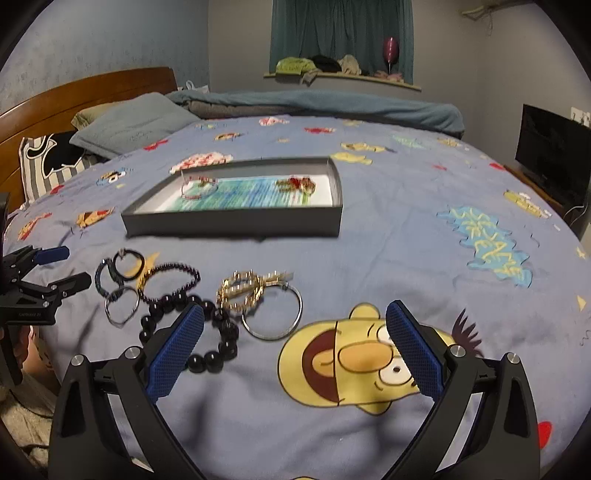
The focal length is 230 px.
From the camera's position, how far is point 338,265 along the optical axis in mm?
200

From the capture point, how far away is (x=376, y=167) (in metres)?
0.427

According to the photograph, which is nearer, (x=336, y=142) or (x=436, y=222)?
(x=436, y=222)

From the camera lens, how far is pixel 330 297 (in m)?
0.176

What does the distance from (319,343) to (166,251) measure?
19.6cm

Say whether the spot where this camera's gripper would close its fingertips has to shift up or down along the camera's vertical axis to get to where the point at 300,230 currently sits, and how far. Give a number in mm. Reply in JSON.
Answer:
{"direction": "up", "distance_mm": 48}

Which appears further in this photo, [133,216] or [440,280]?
[133,216]

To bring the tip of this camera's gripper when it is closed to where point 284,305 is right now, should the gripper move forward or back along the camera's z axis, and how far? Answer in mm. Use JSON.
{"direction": "forward", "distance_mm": 45}

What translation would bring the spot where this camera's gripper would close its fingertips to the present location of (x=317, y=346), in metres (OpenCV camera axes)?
(0.016, 0.037, 0.019)

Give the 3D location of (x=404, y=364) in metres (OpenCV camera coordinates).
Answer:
(0.076, 0.084, 0.125)

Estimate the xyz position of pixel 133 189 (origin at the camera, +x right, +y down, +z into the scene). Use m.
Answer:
(-0.359, -0.117, 0.412)

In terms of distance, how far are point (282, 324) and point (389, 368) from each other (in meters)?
0.085

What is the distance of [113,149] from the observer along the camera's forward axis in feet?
2.130

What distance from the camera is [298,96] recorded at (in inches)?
42.35

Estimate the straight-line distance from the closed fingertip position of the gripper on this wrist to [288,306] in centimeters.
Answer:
4.7

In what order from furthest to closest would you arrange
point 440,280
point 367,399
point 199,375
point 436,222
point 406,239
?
point 436,222 > point 406,239 > point 440,280 > point 199,375 > point 367,399

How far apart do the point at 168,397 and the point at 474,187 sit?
589 mm

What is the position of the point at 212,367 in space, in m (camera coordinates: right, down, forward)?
(-0.058, 0.091, 0.140)

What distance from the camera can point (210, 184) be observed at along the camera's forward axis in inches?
15.47

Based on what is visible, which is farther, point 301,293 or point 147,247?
point 147,247

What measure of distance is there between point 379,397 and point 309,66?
245.7 centimetres

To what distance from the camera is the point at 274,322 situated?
16.5 cm

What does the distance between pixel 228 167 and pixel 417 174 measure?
37.7 centimetres

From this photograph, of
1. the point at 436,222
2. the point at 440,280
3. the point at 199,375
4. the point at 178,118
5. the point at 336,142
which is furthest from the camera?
the point at 178,118

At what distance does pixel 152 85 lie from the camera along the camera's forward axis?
3.832ft

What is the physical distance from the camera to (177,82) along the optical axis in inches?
58.69
